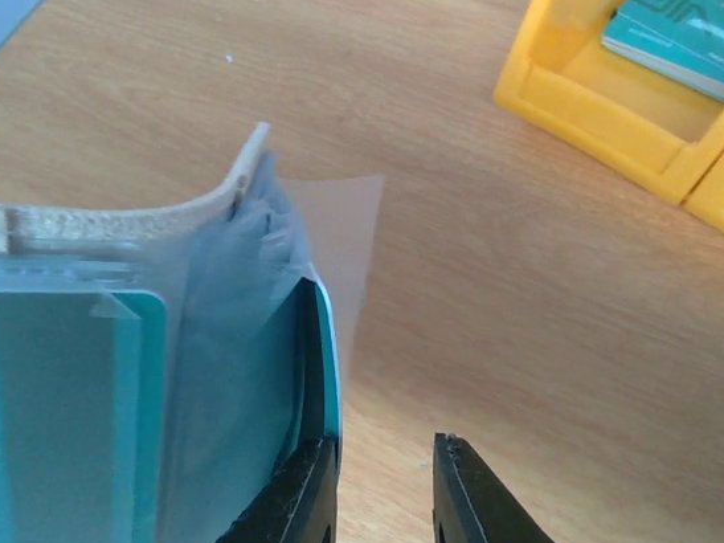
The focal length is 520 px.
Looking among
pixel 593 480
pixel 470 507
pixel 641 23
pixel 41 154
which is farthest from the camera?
pixel 41 154

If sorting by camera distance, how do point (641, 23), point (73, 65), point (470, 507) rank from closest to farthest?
point (470, 507), point (641, 23), point (73, 65)

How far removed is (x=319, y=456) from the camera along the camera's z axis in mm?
86

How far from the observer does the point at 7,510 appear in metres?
0.071

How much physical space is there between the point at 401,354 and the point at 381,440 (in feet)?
0.152

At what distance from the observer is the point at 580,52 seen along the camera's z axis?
0.334m

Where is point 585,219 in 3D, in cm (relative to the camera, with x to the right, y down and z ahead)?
(12.8, -3.0, 29.4)

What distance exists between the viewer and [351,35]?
1.249ft

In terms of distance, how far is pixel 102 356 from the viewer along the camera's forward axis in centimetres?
6.7

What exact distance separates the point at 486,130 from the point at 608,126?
7.8 cm

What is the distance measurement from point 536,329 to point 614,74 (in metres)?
0.177

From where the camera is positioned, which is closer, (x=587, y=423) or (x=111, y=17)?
(x=587, y=423)

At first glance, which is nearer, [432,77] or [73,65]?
[432,77]

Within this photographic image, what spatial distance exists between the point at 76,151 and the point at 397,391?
292 mm

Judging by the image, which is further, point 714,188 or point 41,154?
point 41,154

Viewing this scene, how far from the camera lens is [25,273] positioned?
6.2cm

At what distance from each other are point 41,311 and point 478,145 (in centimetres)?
29.8

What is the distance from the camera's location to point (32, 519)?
73mm

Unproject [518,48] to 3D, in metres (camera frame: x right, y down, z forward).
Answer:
(0.086, -0.123, 0.285)

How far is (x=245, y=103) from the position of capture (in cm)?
37.3

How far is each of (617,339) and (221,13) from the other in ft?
1.215

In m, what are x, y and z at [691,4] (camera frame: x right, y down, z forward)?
(0.205, -0.166, 0.317)

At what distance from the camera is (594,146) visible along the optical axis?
0.277m
